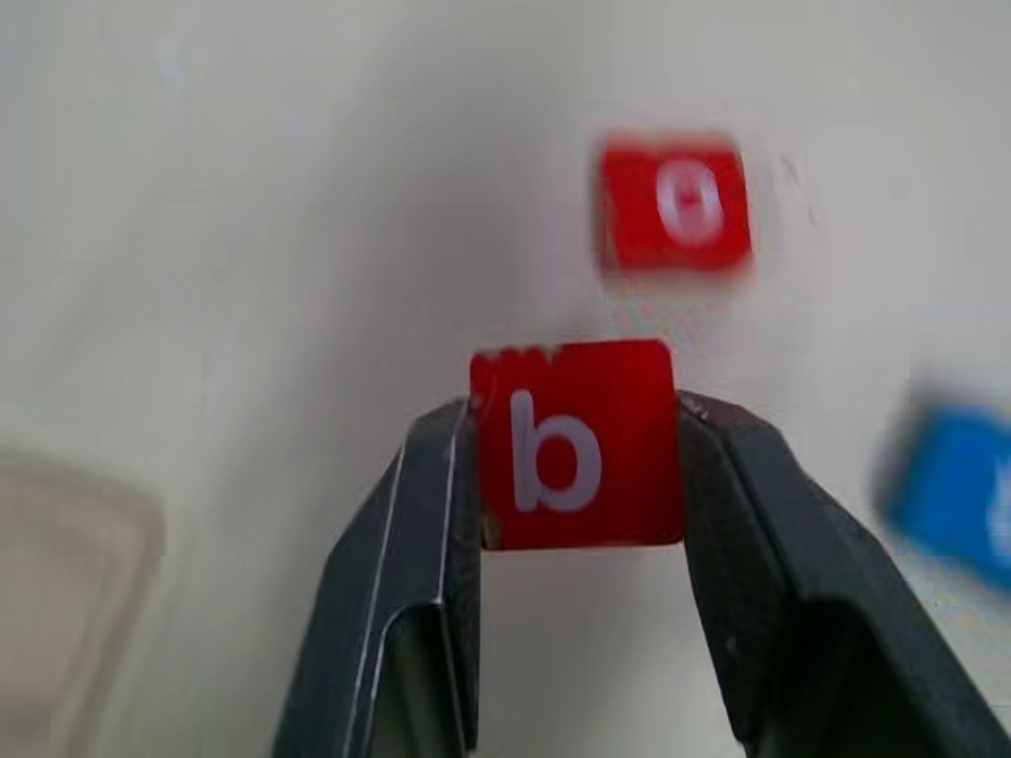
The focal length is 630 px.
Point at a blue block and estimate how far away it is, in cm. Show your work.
Location: (953, 506)
Edge pixels: (950, 406), (950, 556)
Size in the image = 556 - 406 = 150 px
Physical size ≈ 2.9 cm
Depth = focal length · physical size / size in the image = 630 · 2.9 / 150 = 12.2 cm
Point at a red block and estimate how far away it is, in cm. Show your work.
Location: (672, 193)
Edge pixels: (602, 204), (745, 202)
Size in the image = √((745 - 602)² + (204 - 202)²) = 143 px
Physical size ≈ 2.9 cm
Depth = focal length · physical size / size in the image = 630 · 2.9 / 143 = 12.8 cm
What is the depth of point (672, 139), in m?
0.139
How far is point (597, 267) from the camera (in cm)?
13.4
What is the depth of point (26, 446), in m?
0.129
